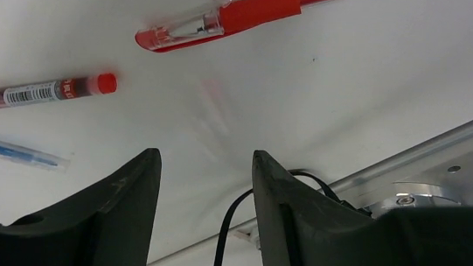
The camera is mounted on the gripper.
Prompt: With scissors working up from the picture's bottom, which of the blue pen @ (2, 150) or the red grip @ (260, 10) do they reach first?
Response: the blue pen

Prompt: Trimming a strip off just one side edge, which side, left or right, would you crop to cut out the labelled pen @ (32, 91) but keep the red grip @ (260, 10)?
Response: left

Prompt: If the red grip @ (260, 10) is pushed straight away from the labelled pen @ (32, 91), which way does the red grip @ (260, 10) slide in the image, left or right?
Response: right

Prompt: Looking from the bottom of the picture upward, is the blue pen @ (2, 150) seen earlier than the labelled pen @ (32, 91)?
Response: yes

